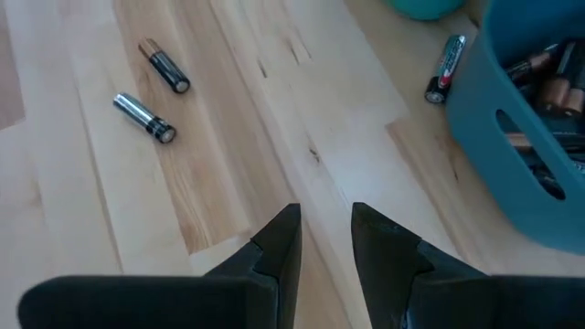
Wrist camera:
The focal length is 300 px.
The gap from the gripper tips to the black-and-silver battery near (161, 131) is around 15 cm.
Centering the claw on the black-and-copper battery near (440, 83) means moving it 9 cm right and 4 cm up.
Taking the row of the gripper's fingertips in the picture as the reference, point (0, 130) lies above it.
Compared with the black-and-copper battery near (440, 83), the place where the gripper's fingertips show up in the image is lower.
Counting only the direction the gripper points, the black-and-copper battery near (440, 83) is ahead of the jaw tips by 11 cm.
